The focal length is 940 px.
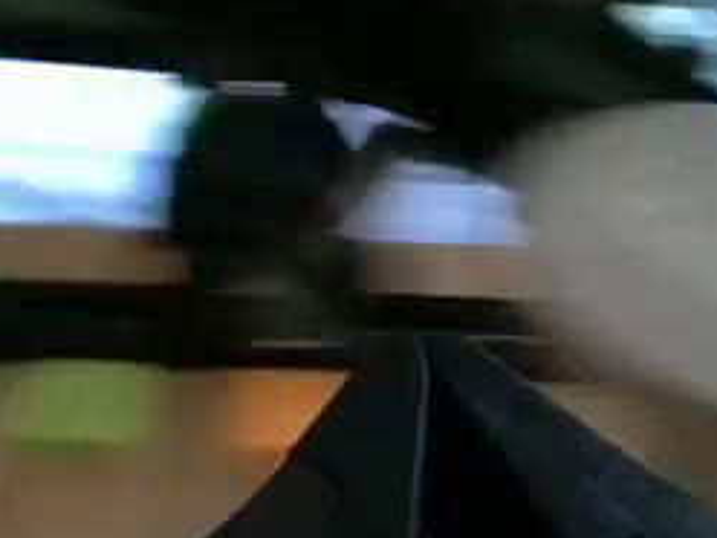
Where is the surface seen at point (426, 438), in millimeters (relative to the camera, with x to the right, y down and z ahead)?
(6, 14, 81)

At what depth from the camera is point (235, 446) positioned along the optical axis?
55.5 centimetres

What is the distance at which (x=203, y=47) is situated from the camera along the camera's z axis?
282 mm

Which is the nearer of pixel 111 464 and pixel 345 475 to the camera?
pixel 345 475

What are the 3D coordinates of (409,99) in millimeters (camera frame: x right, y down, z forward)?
(13, -45, 248)

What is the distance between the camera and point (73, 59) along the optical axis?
0.890 m

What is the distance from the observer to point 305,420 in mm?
577

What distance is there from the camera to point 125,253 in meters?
0.702

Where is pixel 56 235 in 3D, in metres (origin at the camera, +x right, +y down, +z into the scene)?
(-0.236, -0.026, 0.722)

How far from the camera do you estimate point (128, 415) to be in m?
0.564

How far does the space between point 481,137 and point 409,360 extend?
152 millimetres

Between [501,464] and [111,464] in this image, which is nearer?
[501,464]

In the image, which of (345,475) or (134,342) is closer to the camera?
(345,475)

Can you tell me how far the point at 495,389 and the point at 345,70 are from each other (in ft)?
0.596

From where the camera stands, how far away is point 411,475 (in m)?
0.071

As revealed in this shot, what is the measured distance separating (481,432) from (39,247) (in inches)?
26.67

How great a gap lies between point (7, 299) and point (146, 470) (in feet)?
0.576

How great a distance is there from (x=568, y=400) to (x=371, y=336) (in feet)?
0.445

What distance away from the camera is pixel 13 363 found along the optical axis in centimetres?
59.8

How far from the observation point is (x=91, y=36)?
880 mm

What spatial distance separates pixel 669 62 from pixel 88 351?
455 mm
